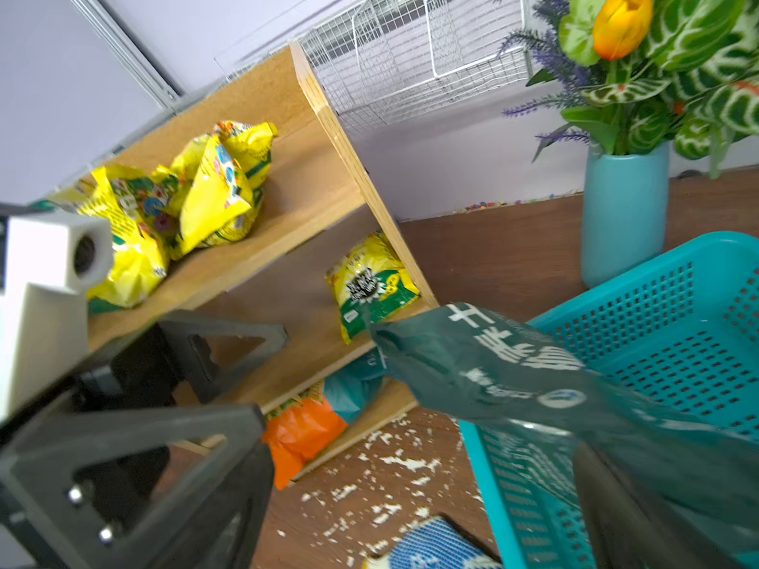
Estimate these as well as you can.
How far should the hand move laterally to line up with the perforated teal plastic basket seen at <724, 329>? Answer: 13.5 in to the right
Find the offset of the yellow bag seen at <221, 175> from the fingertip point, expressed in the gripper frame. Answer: 6.8 in to the left, 1.6 in up, 8.7 in forward
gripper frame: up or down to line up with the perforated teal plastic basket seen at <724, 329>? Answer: down
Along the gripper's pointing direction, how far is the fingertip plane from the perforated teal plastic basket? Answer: 9.7 in
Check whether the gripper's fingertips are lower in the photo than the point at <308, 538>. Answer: no
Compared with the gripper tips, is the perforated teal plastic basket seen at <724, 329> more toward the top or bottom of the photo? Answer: top
